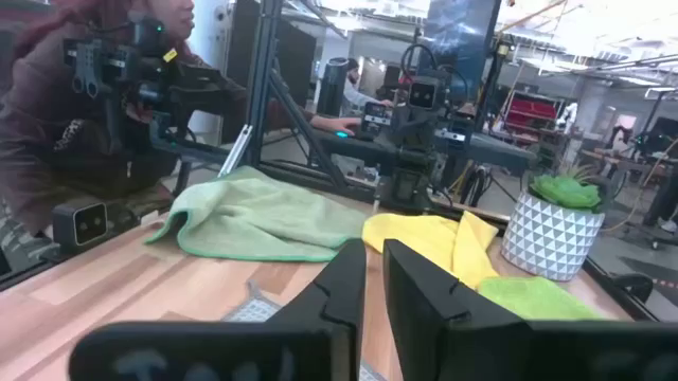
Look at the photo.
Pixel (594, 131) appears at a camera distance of four hundred fifty-six centimetres.
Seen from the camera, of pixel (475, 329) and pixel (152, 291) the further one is pixel (152, 291).
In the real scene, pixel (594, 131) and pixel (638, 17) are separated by one hundred thirty-nine centimetres, point to point.
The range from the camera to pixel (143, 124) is seventy-nine centimetres.
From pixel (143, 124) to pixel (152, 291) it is fifty-seven centimetres.
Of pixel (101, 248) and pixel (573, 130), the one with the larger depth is pixel (573, 130).
